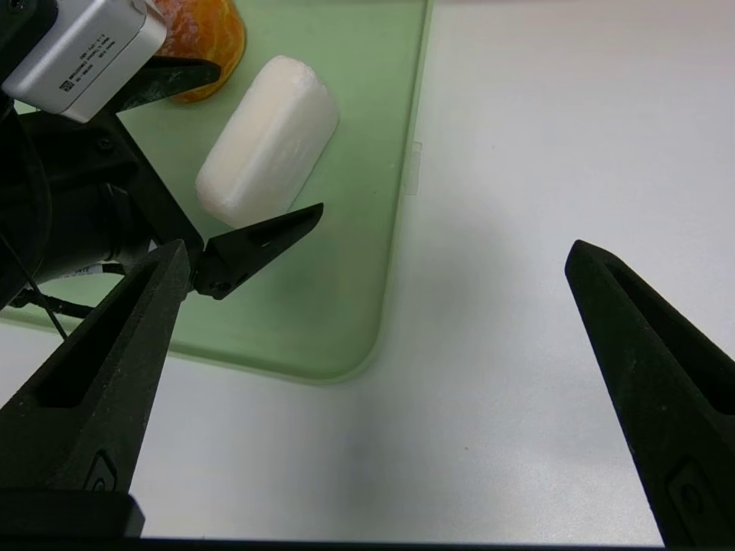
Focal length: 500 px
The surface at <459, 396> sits 25.5 centimeters from the camera.
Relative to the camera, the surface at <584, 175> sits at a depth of 26.0 centimeters.
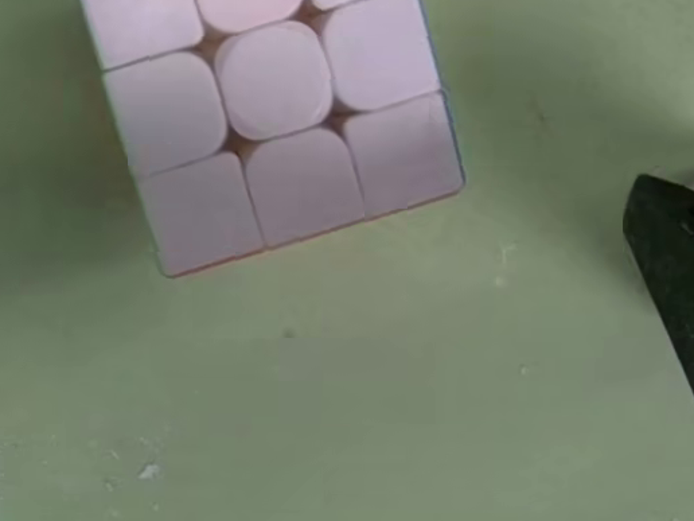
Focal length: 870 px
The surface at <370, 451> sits 22.3 centimeters from the camera.
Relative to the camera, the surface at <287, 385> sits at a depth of 21.6 centimeters.
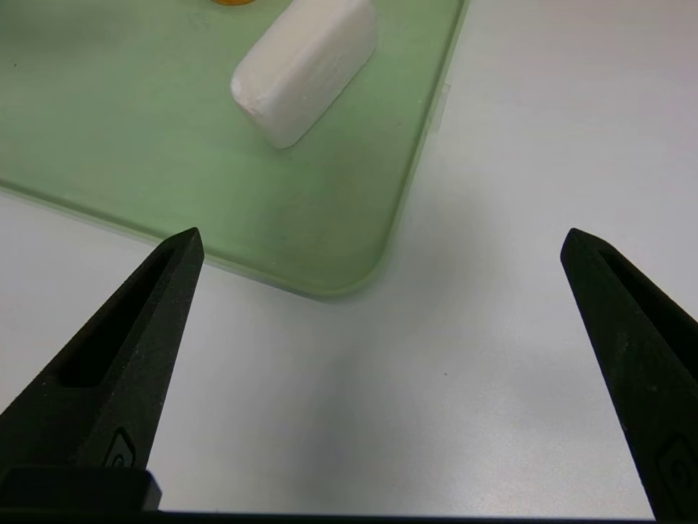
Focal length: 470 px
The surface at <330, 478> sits 25.1 centimeters from the camera.
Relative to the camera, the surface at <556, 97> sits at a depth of 26.6 centimeters.
